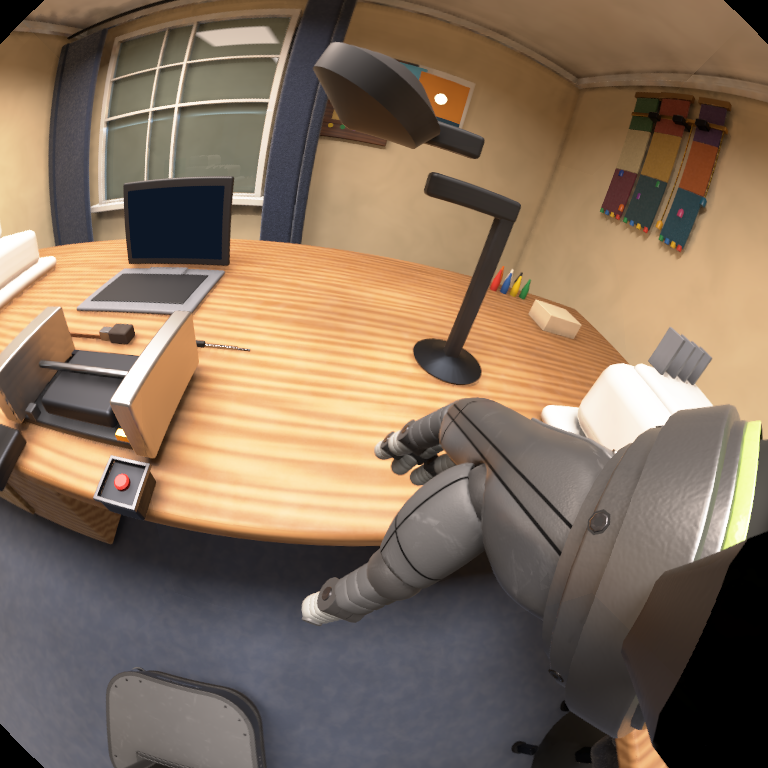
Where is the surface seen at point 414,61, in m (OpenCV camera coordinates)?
(0.216, -2.287, 1.322)

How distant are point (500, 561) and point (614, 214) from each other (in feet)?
7.292

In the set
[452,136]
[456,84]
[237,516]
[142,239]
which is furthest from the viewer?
[456,84]

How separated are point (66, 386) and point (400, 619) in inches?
47.83

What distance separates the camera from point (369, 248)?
92.07 inches

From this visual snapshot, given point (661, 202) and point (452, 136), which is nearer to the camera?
point (452, 136)

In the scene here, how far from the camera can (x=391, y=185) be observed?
200.4cm

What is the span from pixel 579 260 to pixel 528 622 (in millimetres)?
2209

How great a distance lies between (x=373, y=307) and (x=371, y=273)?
0.298 metres

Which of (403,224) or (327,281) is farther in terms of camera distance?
(403,224)

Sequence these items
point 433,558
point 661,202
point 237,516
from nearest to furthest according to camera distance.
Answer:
1. point 433,558
2. point 237,516
3. point 661,202

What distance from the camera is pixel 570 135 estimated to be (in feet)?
5.357

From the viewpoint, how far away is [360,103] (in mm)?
321

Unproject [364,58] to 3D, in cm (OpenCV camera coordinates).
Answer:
(-2.7, -44.4, 25.2)

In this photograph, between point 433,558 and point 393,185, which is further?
point 393,185

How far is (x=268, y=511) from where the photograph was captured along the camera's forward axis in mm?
390

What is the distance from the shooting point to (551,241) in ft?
6.744

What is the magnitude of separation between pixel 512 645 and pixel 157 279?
1869mm

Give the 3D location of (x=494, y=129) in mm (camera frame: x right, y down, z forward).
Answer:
(852, -1962, 1704)

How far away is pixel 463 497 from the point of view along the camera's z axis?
2.76 inches

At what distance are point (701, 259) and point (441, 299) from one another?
4.664 feet

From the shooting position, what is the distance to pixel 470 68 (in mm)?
1352

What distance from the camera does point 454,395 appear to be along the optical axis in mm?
687
